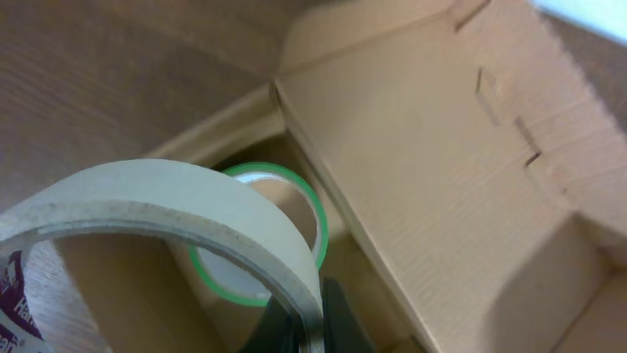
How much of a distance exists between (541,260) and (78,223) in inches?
8.56

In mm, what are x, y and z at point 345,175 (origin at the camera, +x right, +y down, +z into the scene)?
(17, 0, 160)

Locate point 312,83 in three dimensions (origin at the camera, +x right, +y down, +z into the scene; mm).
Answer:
(1, -48, 165)

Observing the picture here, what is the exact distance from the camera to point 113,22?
10.60 inches

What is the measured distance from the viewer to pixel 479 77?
200 millimetres

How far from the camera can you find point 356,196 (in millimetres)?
158

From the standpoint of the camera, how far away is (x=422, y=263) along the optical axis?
0.16 meters

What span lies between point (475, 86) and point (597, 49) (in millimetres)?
149

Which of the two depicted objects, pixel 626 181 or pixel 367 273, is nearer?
pixel 626 181

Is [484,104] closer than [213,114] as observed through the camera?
Yes

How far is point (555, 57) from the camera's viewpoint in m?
0.17

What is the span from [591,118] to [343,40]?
14.0 centimetres

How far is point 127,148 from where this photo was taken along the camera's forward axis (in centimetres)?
26.0

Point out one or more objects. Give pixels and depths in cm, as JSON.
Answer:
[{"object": "lid", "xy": [430, 168], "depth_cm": 17.6}, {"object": "tan tape roll", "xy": [168, 221], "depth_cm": 6.0}]

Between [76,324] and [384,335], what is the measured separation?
0.24m

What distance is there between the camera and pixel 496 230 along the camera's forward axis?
178 millimetres

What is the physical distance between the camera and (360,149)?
0.545 feet

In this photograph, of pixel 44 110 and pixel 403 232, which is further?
pixel 44 110
